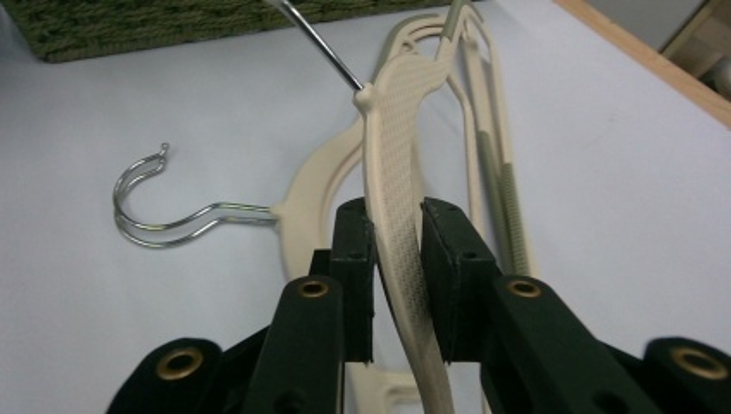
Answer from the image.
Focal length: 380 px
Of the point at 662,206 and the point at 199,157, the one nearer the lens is the point at 199,157.
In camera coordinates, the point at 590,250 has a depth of 20.7 cm.
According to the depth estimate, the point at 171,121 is 21.3 cm from the camera.
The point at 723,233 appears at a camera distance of 23.1 cm.
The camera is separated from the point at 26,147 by 18.8 cm.
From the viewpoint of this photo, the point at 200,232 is 17.6 cm away.
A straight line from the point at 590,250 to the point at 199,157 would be 22.1 cm long.
